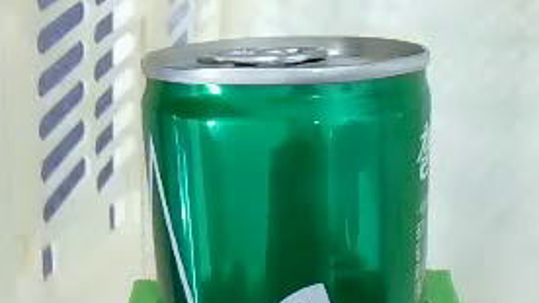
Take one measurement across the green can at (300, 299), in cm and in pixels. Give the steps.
Real size ≈ 4.6 cm
Opposite edges: (161, 299), (420, 299)
Apparent size = 420 - 161 = 259 px
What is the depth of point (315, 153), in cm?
10.7
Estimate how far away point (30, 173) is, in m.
0.169
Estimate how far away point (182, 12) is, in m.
0.266
